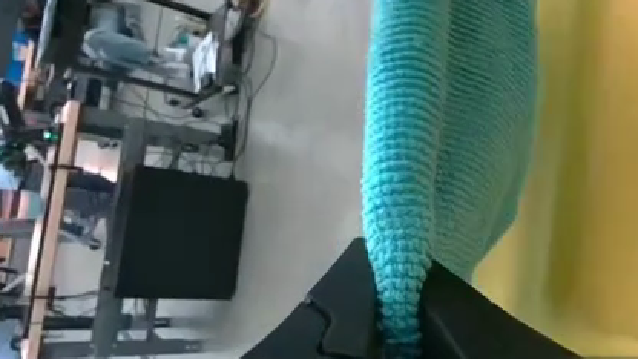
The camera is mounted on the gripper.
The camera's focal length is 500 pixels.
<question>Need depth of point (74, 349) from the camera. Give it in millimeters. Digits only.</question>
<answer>2345</answer>
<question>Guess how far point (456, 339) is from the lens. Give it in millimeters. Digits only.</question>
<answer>62</answer>
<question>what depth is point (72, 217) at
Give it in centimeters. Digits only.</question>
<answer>252.9</answer>
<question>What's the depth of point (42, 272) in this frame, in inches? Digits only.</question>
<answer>86.6</answer>
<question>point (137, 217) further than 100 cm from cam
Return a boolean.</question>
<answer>true</answer>
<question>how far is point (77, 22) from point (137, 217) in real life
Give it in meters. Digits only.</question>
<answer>1.150</answer>
